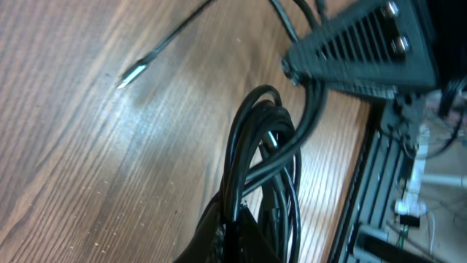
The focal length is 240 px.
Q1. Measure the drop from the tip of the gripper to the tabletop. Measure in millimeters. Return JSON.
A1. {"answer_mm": 192}

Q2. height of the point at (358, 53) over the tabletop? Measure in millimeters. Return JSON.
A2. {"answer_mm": 178}

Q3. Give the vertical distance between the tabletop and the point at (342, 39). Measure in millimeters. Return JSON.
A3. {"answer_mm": 176}

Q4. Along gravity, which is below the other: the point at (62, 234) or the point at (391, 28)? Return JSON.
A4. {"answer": "point at (62, 234)"}

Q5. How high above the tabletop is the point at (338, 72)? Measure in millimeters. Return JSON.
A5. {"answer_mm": 174}

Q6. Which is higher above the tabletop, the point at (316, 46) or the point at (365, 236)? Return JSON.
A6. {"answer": "point at (316, 46)"}

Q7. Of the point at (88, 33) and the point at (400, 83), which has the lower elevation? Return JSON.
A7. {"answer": "point at (88, 33)"}

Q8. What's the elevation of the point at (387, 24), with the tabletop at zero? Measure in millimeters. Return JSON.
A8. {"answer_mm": 184}

